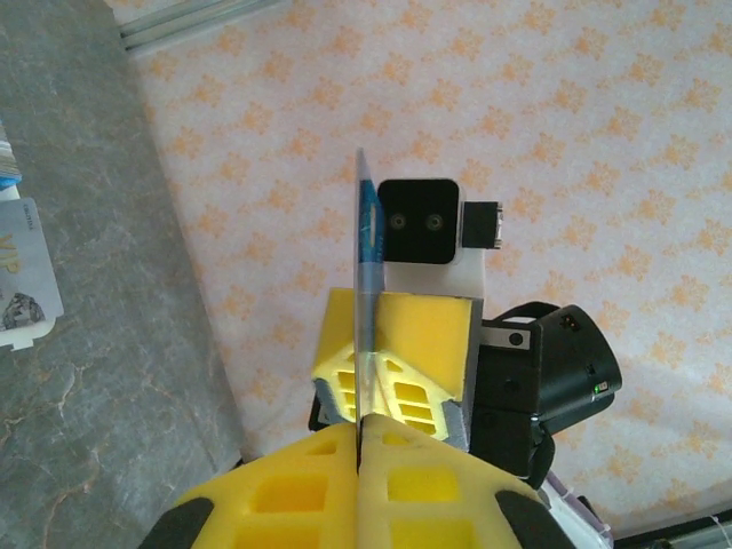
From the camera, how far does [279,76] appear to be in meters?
0.76

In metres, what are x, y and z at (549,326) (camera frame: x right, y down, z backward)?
(0.110, 0.030, -0.261)

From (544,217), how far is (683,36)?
36.7 centimetres

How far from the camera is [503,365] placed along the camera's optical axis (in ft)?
0.64

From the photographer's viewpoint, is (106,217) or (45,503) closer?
(45,503)

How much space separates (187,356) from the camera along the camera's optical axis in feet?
1.88

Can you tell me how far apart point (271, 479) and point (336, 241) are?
0.67 meters

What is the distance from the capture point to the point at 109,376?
0.41 meters

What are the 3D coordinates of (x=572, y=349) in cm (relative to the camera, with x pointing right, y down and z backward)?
(11.9, 4.1, -25.0)

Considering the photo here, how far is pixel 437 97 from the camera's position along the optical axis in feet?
2.42

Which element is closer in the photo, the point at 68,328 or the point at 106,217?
the point at 68,328

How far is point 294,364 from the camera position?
2.385 ft

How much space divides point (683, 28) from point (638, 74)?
10.1 cm

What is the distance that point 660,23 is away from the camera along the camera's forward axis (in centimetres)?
71.8

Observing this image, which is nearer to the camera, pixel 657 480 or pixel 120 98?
pixel 120 98

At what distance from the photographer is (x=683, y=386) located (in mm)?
687

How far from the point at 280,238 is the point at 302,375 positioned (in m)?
0.23
